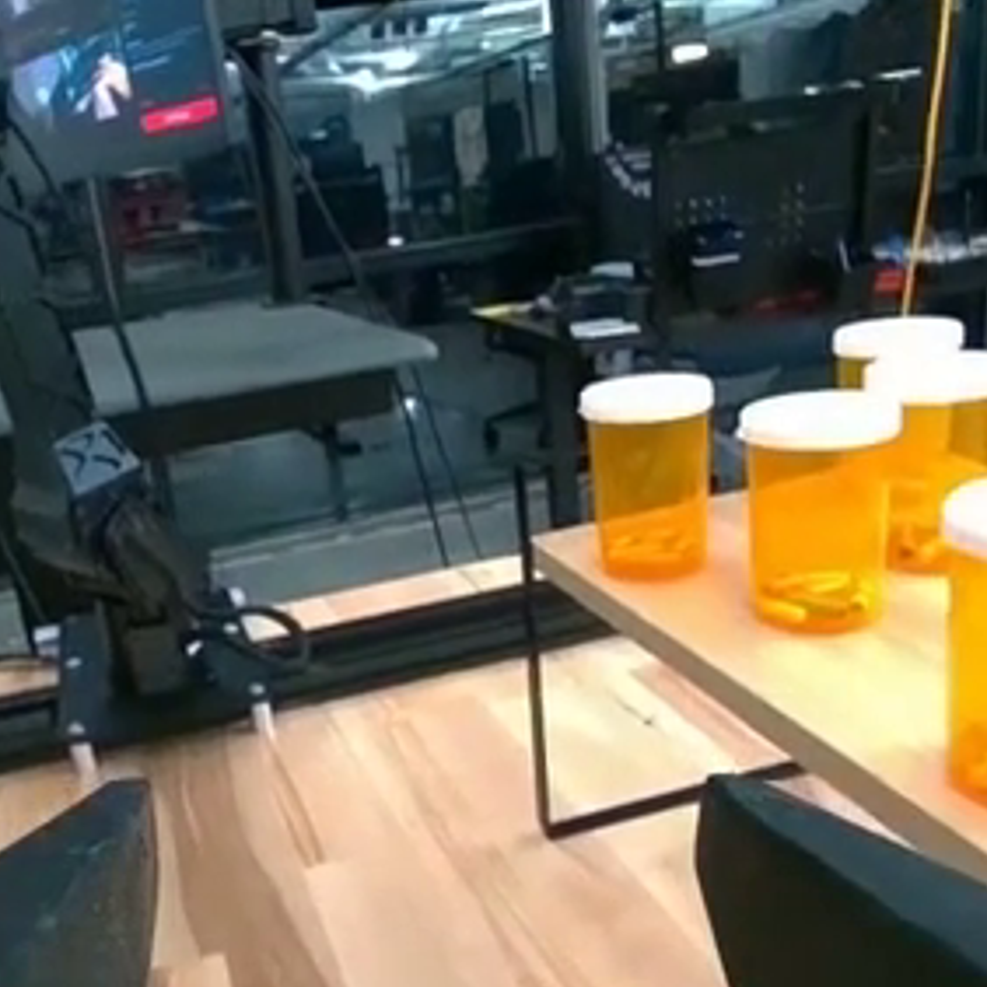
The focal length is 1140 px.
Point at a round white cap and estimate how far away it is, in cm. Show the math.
Position in the image: (652, 397)
Edge pixels: (582, 397), (712, 397)
Size in pixels = 712 - 582 = 130 px
True size: about 4.5 cm
Depth = focal length * true size / size in pixels = 1140 * 4.5 / 130 = 39.5 cm
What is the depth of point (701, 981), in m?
0.422
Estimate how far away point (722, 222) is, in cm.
227.5
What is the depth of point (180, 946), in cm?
48.5
